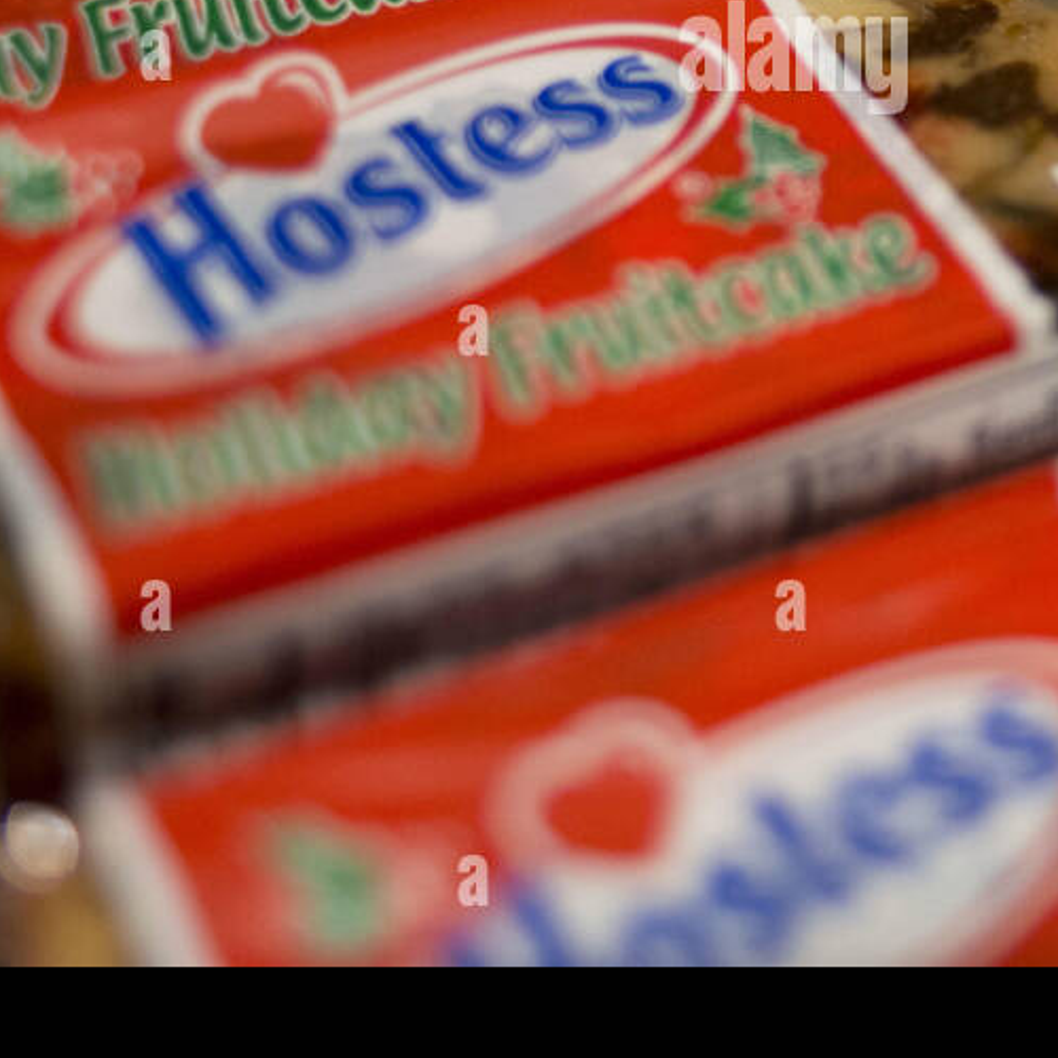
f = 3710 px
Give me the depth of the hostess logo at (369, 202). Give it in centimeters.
27.1 cm
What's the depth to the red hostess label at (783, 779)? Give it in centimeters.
24.8 cm
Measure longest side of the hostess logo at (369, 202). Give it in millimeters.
56 mm
